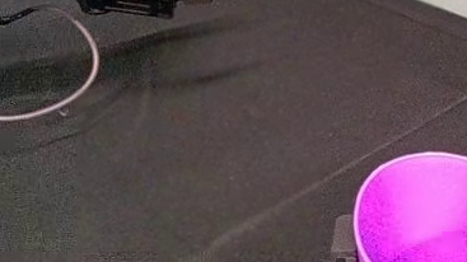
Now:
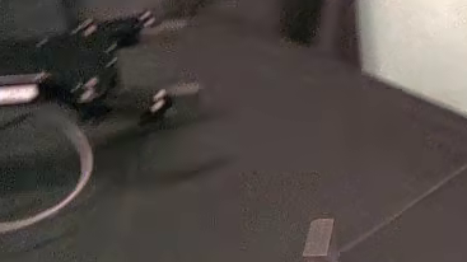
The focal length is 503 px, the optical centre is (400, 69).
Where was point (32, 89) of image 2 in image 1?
out of view
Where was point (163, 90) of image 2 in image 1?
out of view
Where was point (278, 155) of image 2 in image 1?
[298, 64]
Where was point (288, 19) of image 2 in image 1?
out of view
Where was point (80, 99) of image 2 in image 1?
out of view
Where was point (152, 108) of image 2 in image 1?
out of view
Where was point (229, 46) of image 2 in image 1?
out of view
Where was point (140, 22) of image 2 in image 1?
out of view
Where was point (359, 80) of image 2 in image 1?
out of view
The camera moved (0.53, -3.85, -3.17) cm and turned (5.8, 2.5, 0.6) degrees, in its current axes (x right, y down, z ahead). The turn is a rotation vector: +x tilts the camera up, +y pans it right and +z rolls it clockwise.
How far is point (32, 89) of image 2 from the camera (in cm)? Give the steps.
In image 1: out of view, so can't triangulate
Depth by eye ~ 32.2 cm
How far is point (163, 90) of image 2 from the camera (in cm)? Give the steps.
In image 1: out of view, so can't triangulate
Depth by eye ~ 35.0 cm
